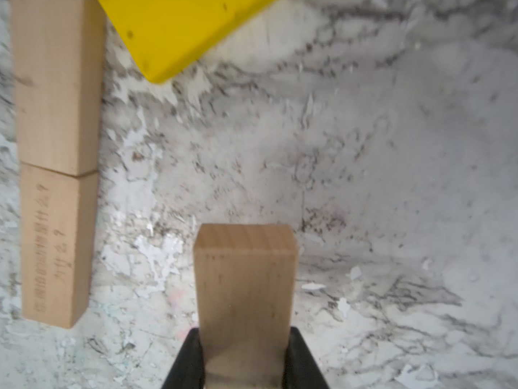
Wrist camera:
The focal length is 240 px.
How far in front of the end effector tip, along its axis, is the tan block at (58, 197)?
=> 3.0 cm
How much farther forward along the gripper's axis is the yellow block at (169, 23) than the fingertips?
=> 3.7 cm
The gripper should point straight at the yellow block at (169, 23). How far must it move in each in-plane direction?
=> 2.4 cm to the left, 10.3 cm up
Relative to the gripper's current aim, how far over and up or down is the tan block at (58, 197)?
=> 7.6 cm to the left, 4.5 cm up
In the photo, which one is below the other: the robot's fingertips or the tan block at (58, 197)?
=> the robot's fingertips
